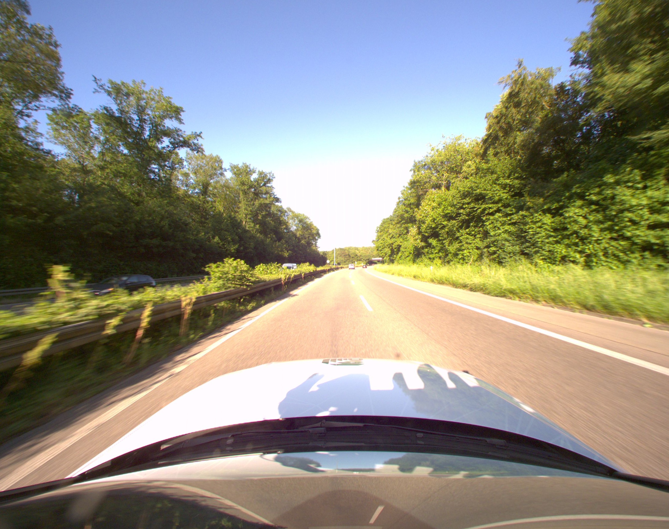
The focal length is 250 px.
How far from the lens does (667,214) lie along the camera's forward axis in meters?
9.32

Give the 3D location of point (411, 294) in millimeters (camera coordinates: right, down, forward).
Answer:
(3738, 1629, 13033)

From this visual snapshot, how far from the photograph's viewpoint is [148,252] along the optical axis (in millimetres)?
26799

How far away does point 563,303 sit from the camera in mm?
8735

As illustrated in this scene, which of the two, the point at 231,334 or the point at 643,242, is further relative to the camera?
the point at 643,242

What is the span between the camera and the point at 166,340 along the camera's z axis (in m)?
4.48

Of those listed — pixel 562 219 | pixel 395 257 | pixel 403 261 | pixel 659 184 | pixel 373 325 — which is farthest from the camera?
pixel 395 257

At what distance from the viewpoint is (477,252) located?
2177 cm

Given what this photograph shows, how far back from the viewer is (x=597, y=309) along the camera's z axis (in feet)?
25.0

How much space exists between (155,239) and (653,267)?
37.1m

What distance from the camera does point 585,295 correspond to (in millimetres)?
7904

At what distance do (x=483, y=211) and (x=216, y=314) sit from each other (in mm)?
21077

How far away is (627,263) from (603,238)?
1.32 metres

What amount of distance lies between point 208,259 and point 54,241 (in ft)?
67.7

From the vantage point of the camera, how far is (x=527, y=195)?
15738 millimetres

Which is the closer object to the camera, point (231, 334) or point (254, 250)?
point (231, 334)

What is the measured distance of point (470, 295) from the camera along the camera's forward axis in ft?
41.4

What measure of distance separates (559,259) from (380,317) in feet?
39.6

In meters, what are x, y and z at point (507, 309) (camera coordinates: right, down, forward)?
(5.71, 1.57, 8.51)

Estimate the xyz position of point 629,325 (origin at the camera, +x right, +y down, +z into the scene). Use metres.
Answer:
(7.27, 1.55, 6.26)

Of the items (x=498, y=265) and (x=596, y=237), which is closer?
(x=596, y=237)

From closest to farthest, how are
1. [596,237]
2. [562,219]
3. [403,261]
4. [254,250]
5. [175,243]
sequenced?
[596,237] < [562,219] < [175,243] < [403,261] < [254,250]

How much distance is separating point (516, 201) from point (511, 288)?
8855mm
